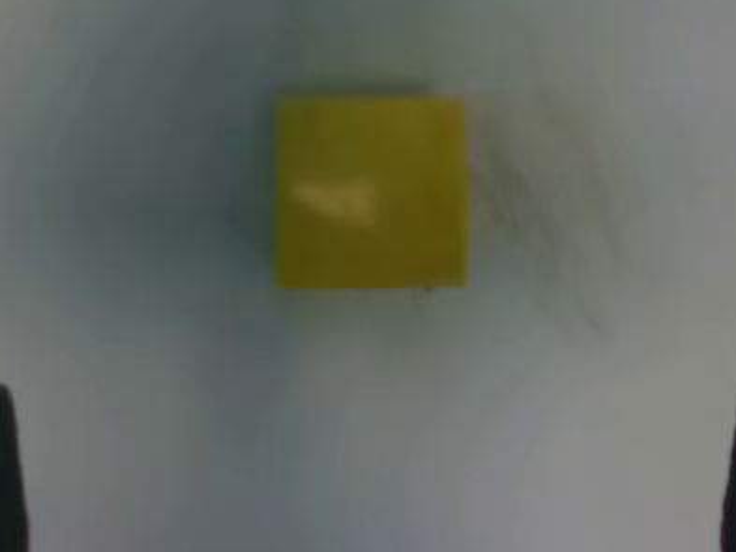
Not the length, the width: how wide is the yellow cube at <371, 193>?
About 40 mm.

